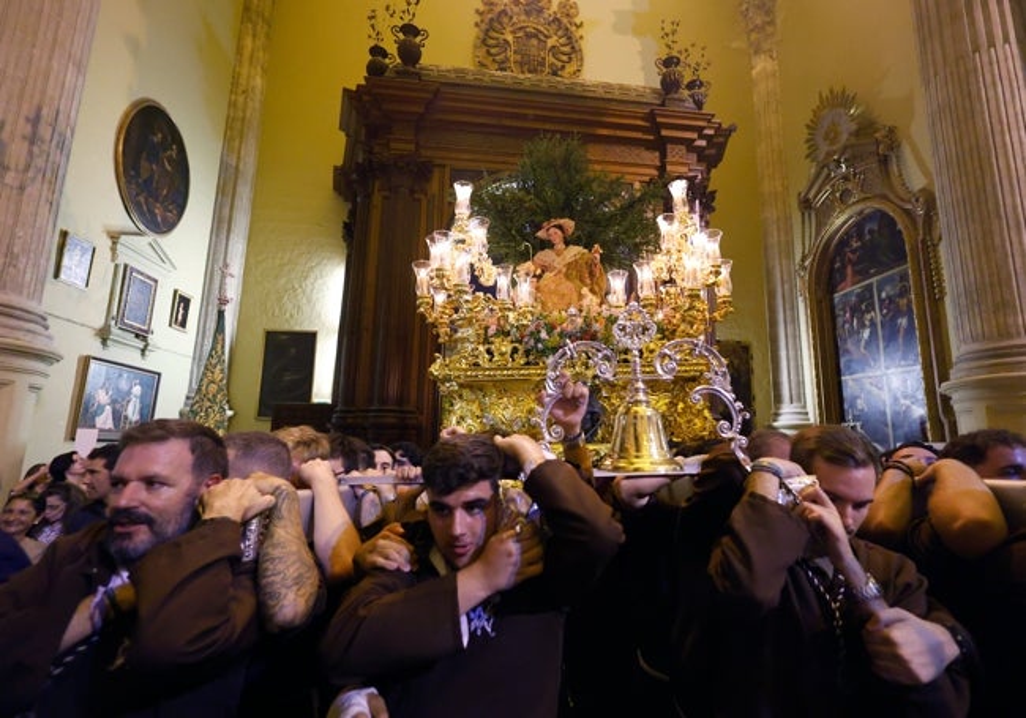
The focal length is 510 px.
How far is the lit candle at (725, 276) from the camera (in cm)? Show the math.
Edges: (727, 258), (723, 298)
Physical size: about 29.1 cm
Size in pixels = sqrt((727 - 723)^2 + (298 - 258)^2) = 40 px
Distance from the camera = focal length * physical size / size in pixels = 510 * 29.1 / 40 = 371.0 cm
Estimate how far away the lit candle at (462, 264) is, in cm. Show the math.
Edges: (462, 249), (462, 285)
Physical size: about 24.9 cm
Size in pixels = 285 - 249 = 36 px
Distance from the camera = focal length * physical size / size in pixels = 510 * 24.9 / 36 = 352.8 cm
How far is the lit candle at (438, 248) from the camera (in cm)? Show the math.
Edges: (439, 230), (442, 269)
Physical size: about 27.8 cm
Size in pixels = sqrt((442 - 439)^2 + (269 - 230)^2) = 39 px
Distance from the camera = focal length * physical size / size in pixels = 510 * 27.8 / 39 = 363.5 cm
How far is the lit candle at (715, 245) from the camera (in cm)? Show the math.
Edges: (714, 228), (714, 265)
Physical size: about 26.8 cm
Size in pixels = 265 - 228 = 37 px
Distance from the camera = focal length * physical size / size in pixels = 510 * 26.8 / 37 = 369.4 cm
